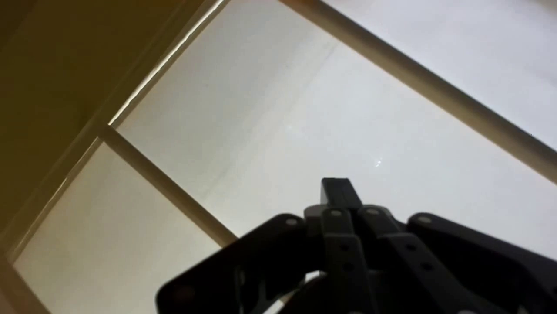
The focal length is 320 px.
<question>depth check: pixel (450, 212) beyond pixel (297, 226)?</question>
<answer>Yes</answer>
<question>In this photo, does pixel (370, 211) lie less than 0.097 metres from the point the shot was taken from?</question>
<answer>No</answer>
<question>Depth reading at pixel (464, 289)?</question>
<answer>0.077 metres</answer>
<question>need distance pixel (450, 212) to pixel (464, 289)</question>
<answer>0.327 metres</answer>
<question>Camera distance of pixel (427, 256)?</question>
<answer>0.093 metres</answer>
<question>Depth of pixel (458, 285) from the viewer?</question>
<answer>0.078 metres</answer>
